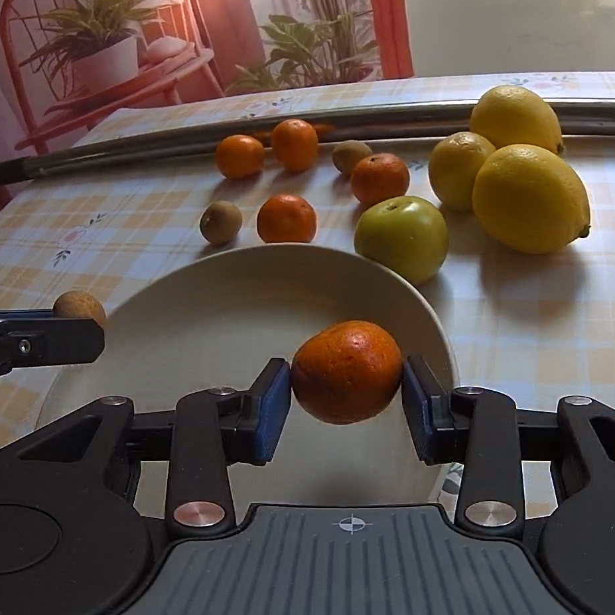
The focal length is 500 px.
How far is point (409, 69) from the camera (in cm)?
124.7
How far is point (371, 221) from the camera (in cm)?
24.8
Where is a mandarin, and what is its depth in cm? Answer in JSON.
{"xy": [347, 371], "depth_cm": 12.7}
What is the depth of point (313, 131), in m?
0.368
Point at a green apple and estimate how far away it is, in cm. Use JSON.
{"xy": [401, 239], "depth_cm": 23.9}
